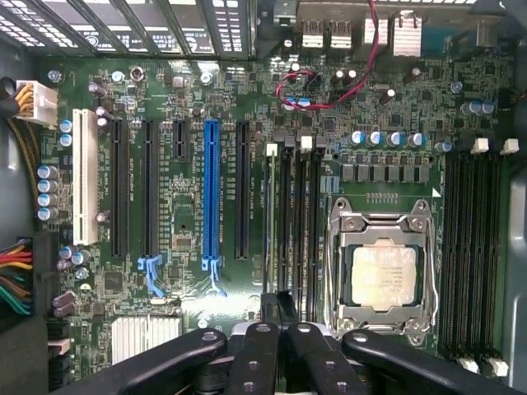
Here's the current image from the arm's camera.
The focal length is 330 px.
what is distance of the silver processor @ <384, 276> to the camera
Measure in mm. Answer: 218 millimetres
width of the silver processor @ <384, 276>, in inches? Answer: 2 inches
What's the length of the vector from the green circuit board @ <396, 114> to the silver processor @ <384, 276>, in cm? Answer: 11 centimetres
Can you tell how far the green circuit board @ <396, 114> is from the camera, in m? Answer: 0.22 metres
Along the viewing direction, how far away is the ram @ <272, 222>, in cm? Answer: 22 centimetres
